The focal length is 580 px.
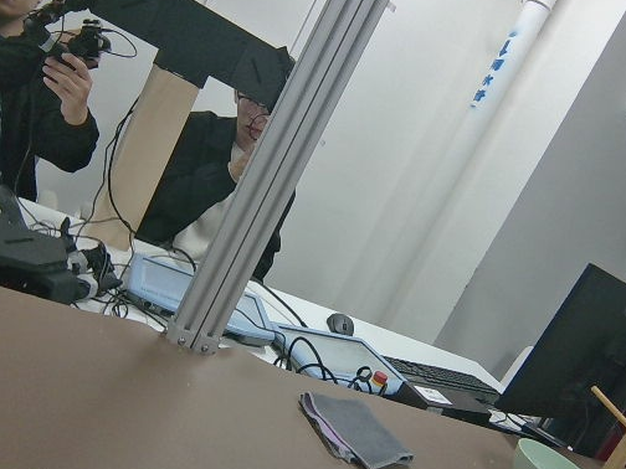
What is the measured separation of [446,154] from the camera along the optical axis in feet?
9.095

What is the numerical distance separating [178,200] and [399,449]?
3.547 ft

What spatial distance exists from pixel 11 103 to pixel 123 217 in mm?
595

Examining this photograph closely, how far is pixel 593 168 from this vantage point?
2.533 metres

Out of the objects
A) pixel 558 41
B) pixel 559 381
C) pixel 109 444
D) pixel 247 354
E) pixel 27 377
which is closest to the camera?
pixel 109 444

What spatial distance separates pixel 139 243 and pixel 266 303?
0.330 m

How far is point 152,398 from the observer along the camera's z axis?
59.7 cm

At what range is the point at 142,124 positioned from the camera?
3.980 ft

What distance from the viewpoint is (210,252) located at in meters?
0.716

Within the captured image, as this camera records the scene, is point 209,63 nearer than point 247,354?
No

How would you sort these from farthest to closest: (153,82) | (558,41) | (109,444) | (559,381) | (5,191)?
(558,41)
(153,82)
(559,381)
(5,191)
(109,444)

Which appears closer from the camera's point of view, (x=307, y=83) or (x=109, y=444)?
(x=109, y=444)

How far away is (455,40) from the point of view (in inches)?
105.51

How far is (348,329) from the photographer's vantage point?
57.57 inches

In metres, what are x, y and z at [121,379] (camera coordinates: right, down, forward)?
(-0.202, 0.152, 0.604)

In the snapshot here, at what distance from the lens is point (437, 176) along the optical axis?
9.076ft

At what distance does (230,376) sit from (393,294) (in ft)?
7.133

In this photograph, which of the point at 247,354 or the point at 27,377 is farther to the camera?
the point at 247,354

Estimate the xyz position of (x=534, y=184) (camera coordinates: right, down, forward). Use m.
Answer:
(0.938, -0.213, 2.447)

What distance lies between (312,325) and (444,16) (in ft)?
5.954

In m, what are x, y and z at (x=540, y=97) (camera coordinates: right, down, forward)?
(0.970, -0.584, 2.472)

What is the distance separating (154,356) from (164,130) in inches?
26.43

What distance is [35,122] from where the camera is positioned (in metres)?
1.492
